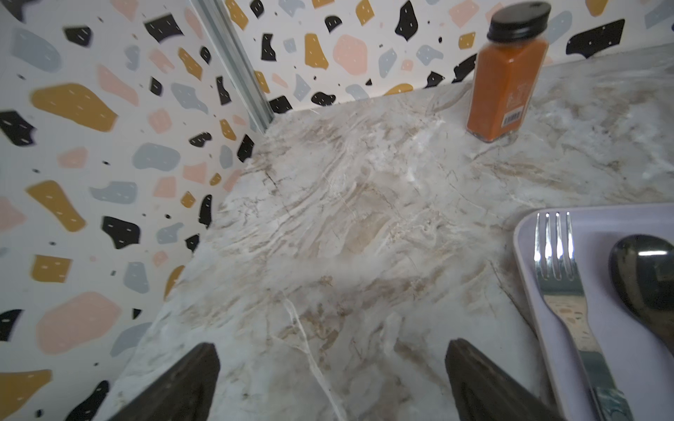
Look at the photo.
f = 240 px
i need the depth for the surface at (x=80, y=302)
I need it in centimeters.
Close to 23.1cm.

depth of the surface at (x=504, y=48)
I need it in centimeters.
20.3cm from the camera.

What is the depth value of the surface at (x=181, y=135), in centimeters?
I'd estimate 32.7cm.

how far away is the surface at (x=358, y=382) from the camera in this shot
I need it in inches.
Maybe 6.5in.

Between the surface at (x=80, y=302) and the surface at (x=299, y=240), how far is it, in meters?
Best guess: 0.220m.

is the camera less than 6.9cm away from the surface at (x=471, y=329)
No.

